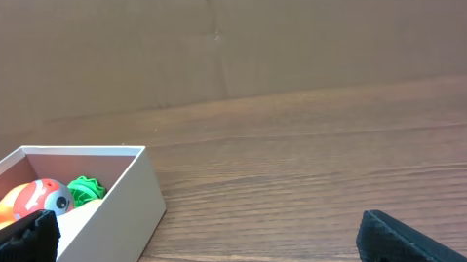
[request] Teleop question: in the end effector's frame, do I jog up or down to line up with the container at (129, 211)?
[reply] Move the gripper down.
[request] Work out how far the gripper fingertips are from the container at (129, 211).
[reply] Estimated at 22.6 centimeters.
